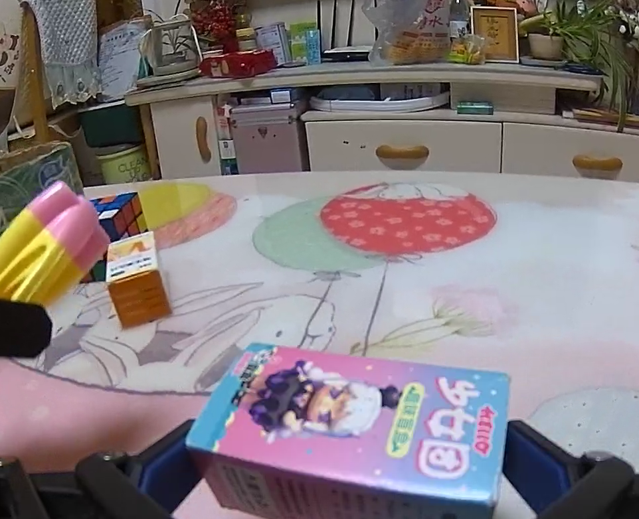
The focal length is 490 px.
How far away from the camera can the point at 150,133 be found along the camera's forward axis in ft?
4.968

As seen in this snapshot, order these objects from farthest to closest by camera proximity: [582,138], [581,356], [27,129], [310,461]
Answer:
1. [27,129]
2. [582,138]
3. [581,356]
4. [310,461]

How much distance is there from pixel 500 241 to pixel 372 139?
1.004 m

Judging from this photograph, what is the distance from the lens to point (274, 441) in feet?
0.353

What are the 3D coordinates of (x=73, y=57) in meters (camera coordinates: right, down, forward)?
(-0.851, -0.712, 1.459)

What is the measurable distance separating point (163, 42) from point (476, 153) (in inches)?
41.61

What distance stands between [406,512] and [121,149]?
172.8cm

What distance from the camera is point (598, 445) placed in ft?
0.560

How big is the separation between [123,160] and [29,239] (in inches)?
62.96

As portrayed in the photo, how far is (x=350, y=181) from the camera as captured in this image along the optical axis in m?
0.464

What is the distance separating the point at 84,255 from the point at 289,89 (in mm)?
1240

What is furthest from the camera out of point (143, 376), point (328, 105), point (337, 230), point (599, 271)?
point (328, 105)

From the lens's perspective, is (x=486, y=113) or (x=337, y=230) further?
(x=486, y=113)

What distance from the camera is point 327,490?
0.100 meters

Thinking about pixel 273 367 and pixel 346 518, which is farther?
pixel 273 367

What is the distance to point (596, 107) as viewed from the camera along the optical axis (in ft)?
3.702

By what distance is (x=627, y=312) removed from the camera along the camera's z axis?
0.244 m

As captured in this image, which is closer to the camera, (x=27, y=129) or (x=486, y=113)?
(x=486, y=113)

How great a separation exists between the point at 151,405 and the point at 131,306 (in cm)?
7.9

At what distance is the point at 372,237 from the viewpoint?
0.360 metres

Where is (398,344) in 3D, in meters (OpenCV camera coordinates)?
(0.041, 0.043, 0.250)

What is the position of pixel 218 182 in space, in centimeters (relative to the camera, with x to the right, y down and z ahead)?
(-10.8, -8.2, 51.6)

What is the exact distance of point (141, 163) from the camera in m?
1.633
